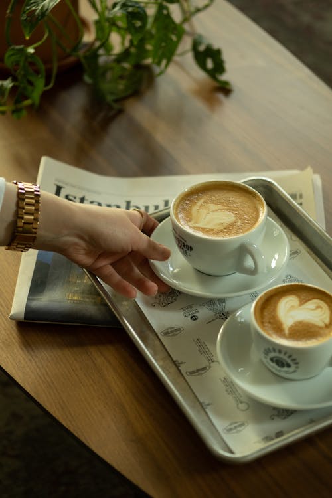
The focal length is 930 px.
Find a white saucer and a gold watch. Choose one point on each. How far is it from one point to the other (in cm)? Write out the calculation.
White saucer: pixel (220, 284), depth ≈ 96.4 cm
Gold watch: pixel (26, 216), depth ≈ 95.9 cm
Difference in the image plane ≈ 21.1 cm
Depth difference = 96.4 − 95.9 = 0.5 cm
Total distance = √(difference in the image plane² + depth difference²) = √(21.1² + 0.5²) = 21.1 cm
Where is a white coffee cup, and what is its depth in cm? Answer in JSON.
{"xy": [220, 227], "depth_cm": 96.2}
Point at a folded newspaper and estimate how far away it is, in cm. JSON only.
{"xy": [147, 194], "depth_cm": 114.5}
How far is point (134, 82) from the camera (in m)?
1.32
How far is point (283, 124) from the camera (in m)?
1.24
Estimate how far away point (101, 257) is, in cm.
100.2
